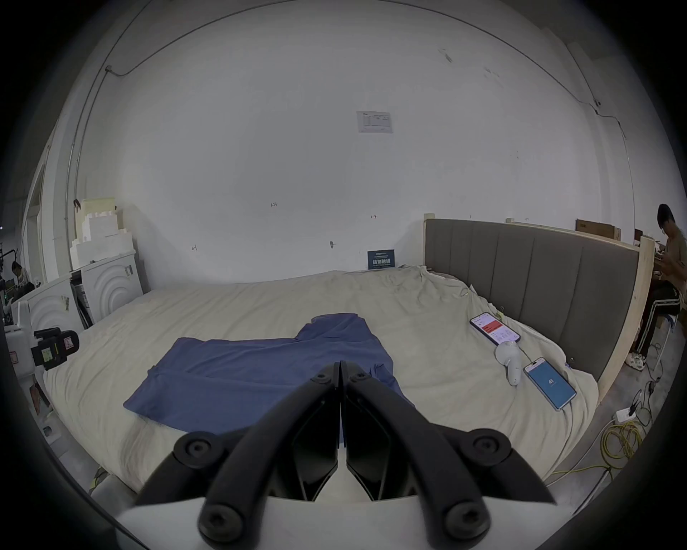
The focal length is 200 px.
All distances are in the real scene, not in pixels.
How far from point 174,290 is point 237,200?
29.89 inches

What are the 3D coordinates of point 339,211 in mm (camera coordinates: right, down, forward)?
(-29, -388, 1201)

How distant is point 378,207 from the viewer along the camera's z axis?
120.9 centimetres

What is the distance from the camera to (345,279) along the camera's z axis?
3.576ft

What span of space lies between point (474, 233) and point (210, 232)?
1.502m

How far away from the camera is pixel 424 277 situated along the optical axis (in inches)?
36.71

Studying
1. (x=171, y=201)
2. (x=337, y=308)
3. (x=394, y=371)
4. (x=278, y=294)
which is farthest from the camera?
(x=171, y=201)

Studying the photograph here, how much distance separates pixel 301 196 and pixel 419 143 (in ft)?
2.788

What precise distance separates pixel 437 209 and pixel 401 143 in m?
0.498

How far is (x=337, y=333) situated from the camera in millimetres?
547

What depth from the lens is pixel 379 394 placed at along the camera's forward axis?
0.072 meters

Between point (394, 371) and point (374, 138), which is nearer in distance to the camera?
point (394, 371)

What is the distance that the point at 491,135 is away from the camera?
107.5 centimetres

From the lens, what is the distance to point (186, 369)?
1.318 feet

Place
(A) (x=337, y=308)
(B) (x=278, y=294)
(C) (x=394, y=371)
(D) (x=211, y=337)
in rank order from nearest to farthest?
(C) (x=394, y=371) < (D) (x=211, y=337) < (A) (x=337, y=308) < (B) (x=278, y=294)

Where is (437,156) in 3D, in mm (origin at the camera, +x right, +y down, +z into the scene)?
(631, -803, 1128)

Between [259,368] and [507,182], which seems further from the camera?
[507,182]

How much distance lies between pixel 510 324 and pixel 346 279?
0.799 m

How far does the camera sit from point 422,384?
369 millimetres

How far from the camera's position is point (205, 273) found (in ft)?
4.051

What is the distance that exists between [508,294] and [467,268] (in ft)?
0.831

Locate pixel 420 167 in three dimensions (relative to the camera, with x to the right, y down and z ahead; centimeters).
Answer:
(50.3, -70.2, 114.8)
